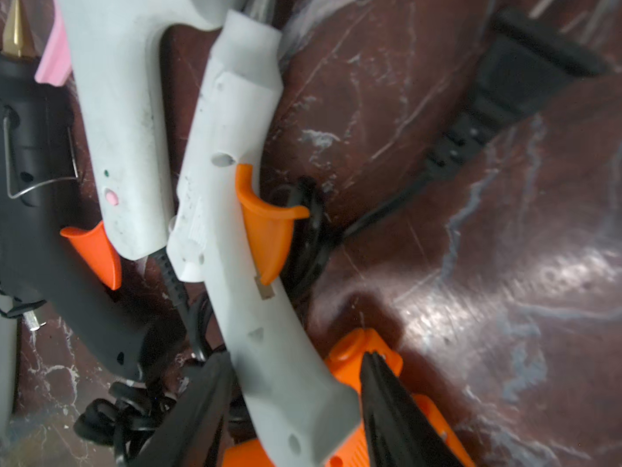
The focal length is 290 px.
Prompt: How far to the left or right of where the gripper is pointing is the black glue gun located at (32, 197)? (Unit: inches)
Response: That's 5.8 inches left.

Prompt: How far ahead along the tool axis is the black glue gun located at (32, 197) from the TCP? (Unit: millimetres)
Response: 85 millimetres or so.

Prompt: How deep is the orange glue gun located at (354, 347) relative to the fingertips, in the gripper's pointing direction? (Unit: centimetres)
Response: Roughly 1.7 centimetres ahead of the tips.

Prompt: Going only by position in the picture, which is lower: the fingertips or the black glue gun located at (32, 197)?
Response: In the picture, the fingertips appear lower than the black glue gun located at (32, 197).

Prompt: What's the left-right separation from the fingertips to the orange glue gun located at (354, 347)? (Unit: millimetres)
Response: About 23 millimetres right, I think.

